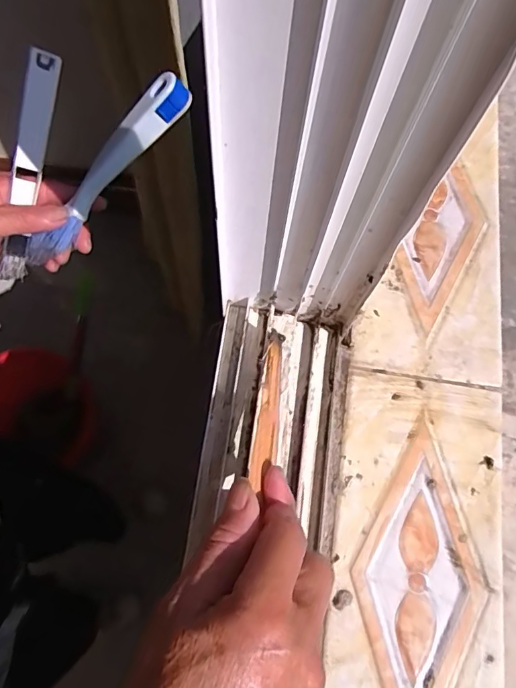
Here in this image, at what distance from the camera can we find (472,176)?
34.4 cm

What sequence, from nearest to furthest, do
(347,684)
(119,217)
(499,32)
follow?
1. (499,32)
2. (347,684)
3. (119,217)

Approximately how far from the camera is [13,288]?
133.6 cm

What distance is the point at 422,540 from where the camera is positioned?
26.5 centimetres

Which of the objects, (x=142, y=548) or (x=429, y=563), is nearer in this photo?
(x=429, y=563)

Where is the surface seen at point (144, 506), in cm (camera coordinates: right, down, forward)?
(-29.7, 42.6, 118.3)

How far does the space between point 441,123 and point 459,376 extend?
18.3 centimetres

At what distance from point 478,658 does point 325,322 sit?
8.06 inches

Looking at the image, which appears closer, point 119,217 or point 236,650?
point 236,650

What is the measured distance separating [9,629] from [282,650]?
1.125 feet

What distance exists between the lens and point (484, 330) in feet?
1.012

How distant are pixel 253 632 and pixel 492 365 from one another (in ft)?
0.757

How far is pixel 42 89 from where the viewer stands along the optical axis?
0.992 ft

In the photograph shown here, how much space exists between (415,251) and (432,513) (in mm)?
171

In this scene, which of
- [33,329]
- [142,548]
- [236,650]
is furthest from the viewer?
[33,329]

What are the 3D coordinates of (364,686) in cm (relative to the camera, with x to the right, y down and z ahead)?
(5.6, 18.2, 24.2)

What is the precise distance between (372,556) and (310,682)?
11.3 centimetres

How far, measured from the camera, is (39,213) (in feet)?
1.090

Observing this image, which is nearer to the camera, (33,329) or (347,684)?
(347,684)

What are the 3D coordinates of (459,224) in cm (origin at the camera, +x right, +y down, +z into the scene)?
(14.1, -8.3, 33.2)

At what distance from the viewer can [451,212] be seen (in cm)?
33.4

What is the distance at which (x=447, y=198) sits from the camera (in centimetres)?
33.7

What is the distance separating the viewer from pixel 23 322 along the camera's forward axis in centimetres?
133.9
